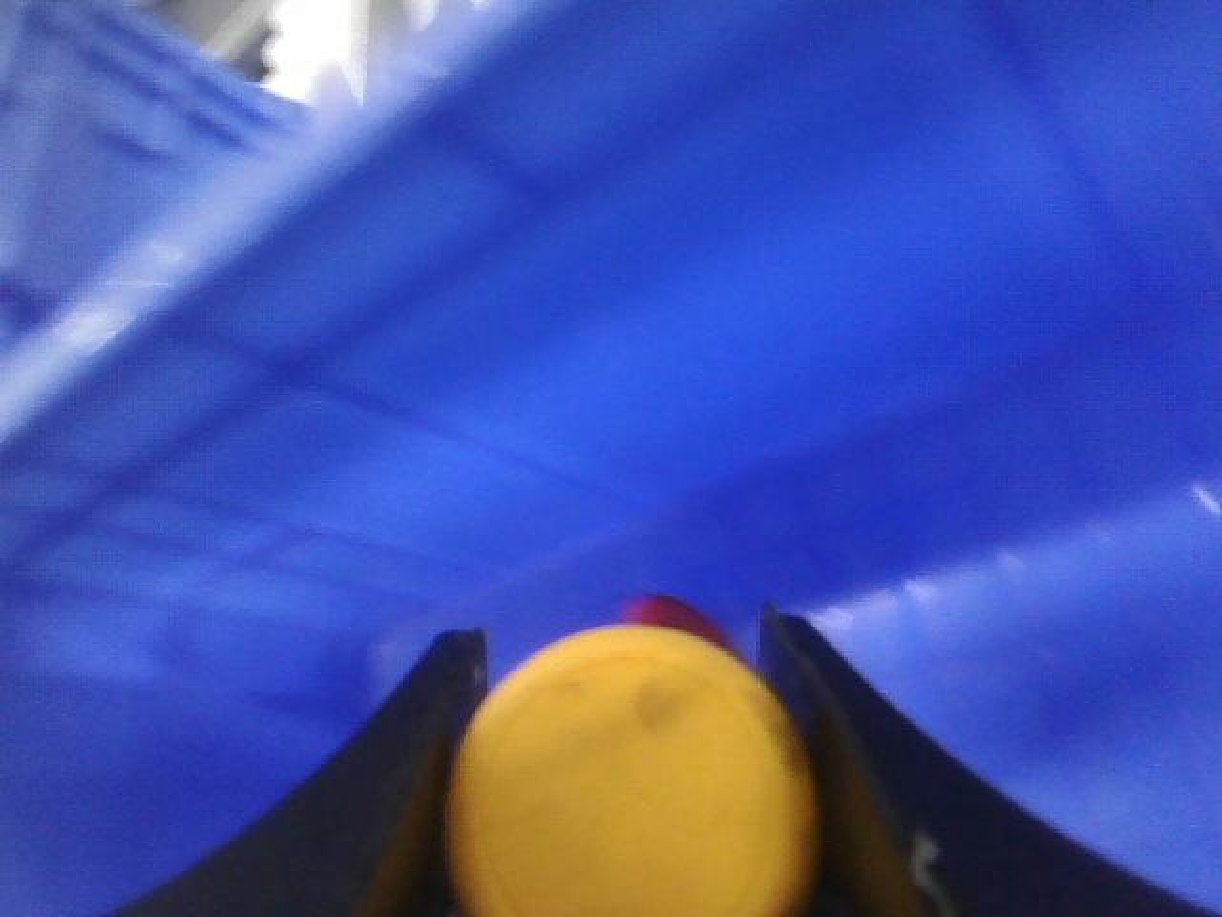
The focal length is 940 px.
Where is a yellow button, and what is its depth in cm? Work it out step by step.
Position in the image: (634, 782)
Endpoints: (455, 770), (808, 770)
Apparent size = 808 - 455 = 353 px
True size ≈ 3.4 cm
Distance from the camera = focal length * true size / apparent size = 940 * 3.4 / 353 = 9.1 cm
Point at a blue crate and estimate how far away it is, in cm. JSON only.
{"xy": [812, 306], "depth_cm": 20.1}
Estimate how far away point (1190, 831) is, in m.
0.18
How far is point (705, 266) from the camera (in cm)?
18.5
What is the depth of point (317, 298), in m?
0.18
